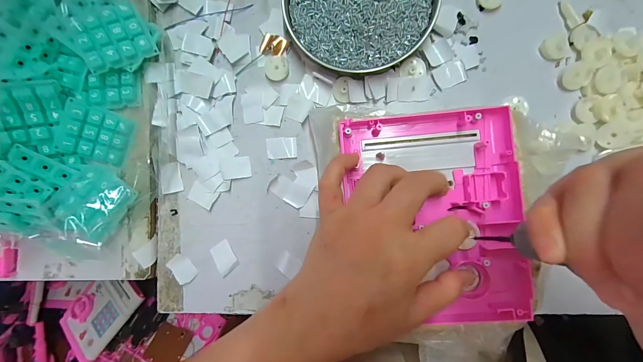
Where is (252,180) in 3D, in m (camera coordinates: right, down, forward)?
(-0.068, 0.000, 0.279)

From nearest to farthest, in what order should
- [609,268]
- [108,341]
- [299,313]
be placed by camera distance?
1. [609,268]
2. [299,313]
3. [108,341]

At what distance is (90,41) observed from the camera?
247mm

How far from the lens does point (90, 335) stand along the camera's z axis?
0.560 meters

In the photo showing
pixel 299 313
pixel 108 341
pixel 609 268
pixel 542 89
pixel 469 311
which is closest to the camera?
pixel 609 268

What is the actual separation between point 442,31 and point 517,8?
0.232 feet

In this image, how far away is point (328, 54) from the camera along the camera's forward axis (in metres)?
0.265

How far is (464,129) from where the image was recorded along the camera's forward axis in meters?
0.235

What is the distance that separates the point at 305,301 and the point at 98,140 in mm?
243

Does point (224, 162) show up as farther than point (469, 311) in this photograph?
Yes

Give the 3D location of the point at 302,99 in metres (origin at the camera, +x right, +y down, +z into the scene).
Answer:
(-0.018, -0.078, 0.273)

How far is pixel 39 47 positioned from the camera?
252mm

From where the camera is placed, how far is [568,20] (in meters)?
0.258

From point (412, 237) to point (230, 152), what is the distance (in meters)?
0.189

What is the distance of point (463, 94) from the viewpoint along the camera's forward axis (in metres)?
0.268

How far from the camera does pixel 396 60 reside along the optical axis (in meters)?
0.253

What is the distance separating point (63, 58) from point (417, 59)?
32.4 cm

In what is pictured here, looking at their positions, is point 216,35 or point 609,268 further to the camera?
point 216,35

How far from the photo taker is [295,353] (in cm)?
17.6

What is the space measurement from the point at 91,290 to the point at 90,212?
1.599 feet

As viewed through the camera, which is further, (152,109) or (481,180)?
(152,109)

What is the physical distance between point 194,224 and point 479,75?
0.306m

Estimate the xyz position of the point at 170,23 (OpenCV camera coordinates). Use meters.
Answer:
(-0.154, -0.160, 0.292)
